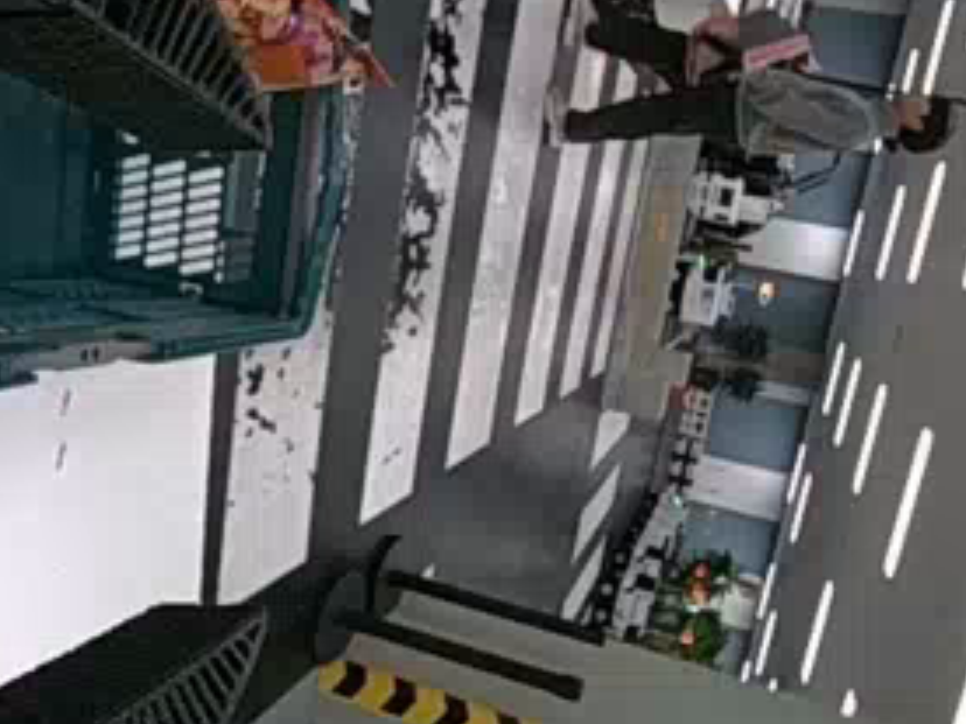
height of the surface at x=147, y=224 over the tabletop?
around 4.2 centimetres
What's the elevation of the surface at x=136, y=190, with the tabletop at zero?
around 3.2 centimetres
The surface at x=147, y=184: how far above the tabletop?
around 3.9 centimetres
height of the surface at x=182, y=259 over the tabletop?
around 6.8 centimetres
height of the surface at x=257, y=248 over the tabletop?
around 12.2 centimetres
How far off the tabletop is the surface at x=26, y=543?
around 0.0 centimetres
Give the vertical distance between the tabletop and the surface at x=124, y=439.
around 0.0 centimetres
